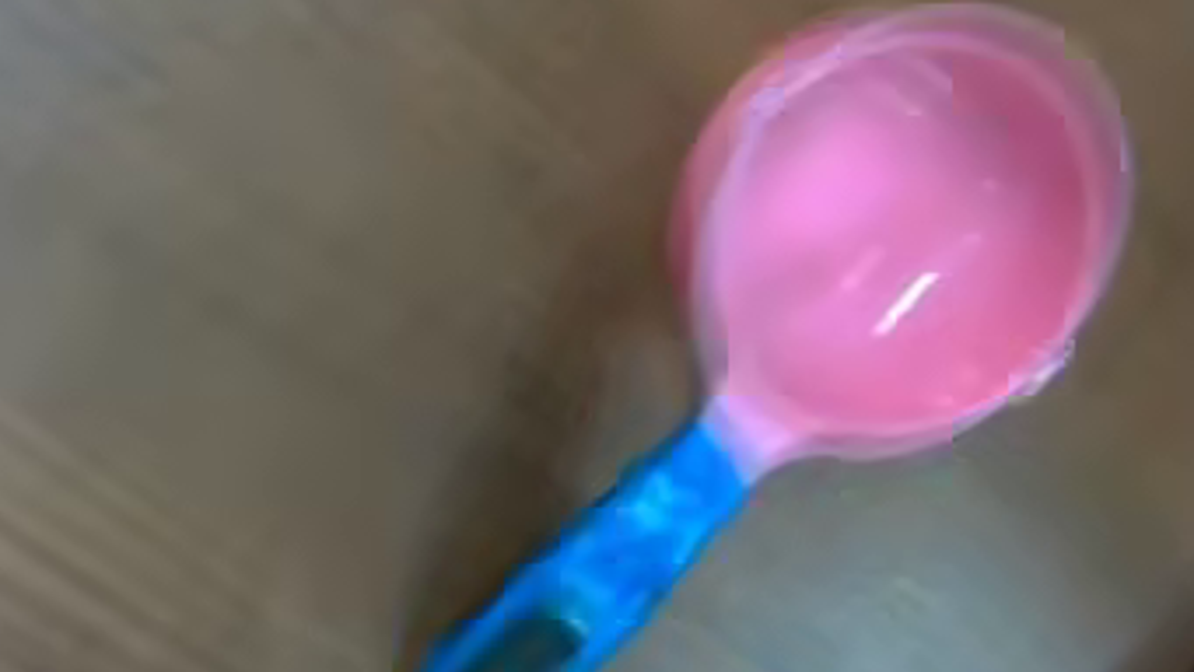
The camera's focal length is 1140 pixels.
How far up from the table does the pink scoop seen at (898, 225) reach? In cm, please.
4.3 centimeters
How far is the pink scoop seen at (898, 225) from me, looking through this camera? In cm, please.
21.9 centimeters
